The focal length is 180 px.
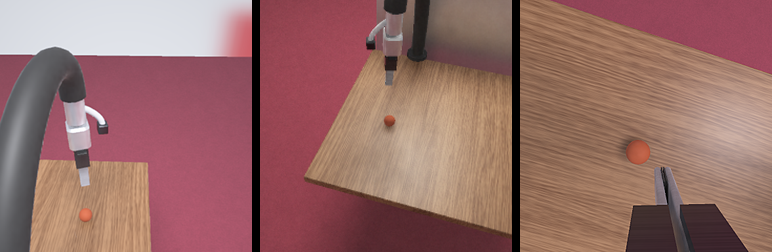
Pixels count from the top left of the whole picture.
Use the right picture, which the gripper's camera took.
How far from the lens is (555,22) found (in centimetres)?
29.7

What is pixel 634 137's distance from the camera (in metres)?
0.312

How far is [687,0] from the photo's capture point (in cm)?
103.6

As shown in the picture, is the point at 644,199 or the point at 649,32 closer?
the point at 644,199

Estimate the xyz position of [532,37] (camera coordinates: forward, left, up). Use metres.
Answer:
(0.299, 0.186, 0.145)

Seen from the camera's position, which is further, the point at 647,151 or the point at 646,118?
the point at 646,118

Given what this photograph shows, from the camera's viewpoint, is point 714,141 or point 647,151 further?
point 714,141

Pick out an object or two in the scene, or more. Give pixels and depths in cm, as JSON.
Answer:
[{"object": "ball", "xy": [637, 151], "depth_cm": 27.4}]

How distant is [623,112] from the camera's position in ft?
1.013

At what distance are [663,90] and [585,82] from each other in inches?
5.22

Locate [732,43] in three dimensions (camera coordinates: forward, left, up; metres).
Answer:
(1.055, -0.512, 0.488)

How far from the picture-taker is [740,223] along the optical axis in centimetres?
32.5

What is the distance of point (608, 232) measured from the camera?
0.324m

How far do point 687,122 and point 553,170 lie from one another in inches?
9.75

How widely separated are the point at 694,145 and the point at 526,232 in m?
0.337

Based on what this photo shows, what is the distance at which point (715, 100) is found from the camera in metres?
0.308

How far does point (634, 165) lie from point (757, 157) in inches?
8.66

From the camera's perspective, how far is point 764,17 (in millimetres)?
1045
